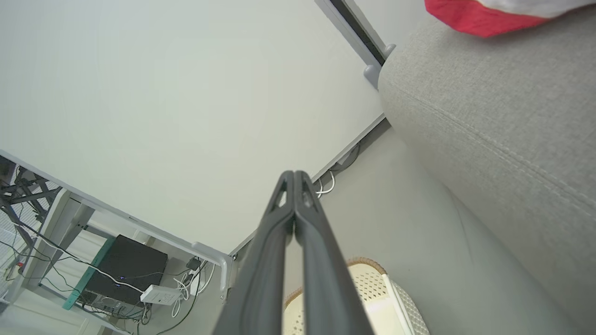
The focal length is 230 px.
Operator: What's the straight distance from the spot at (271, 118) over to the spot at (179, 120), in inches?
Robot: Taking depth into account, the spot at (271, 118) and the spot at (179, 120) are 11.2 in apart.
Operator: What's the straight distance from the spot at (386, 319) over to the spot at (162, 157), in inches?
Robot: Taking depth into account, the spot at (386, 319) and the spot at (162, 157) are 30.9 in apart.
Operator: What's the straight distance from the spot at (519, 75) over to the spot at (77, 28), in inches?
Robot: Taking depth into account, the spot at (519, 75) and the spot at (77, 28) are 34.1 in apart.
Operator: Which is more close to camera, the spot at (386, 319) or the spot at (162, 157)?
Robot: Looking at the spot at (386, 319) and the spot at (162, 157), what sits nearer the lens is the spot at (386, 319).
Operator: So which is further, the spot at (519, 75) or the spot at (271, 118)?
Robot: Of the spot at (519, 75) and the spot at (271, 118), the one farther from the camera is the spot at (271, 118).
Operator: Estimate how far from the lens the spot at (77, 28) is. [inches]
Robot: The camera's distance to the spot at (77, 28) comes out to 21.3 in.
